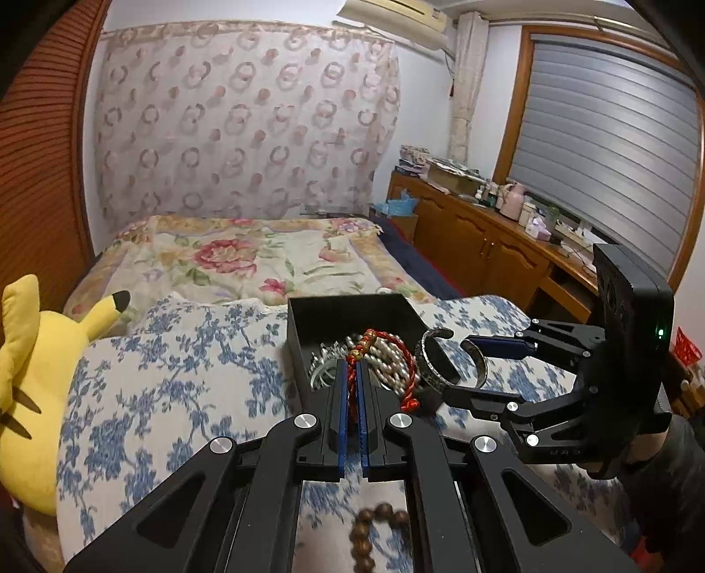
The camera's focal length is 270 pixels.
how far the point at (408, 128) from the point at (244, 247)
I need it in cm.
178.1
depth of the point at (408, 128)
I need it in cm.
193.6
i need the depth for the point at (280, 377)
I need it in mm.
251
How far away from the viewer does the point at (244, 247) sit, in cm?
104.2
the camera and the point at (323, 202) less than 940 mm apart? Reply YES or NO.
NO.
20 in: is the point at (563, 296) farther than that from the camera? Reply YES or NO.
YES.
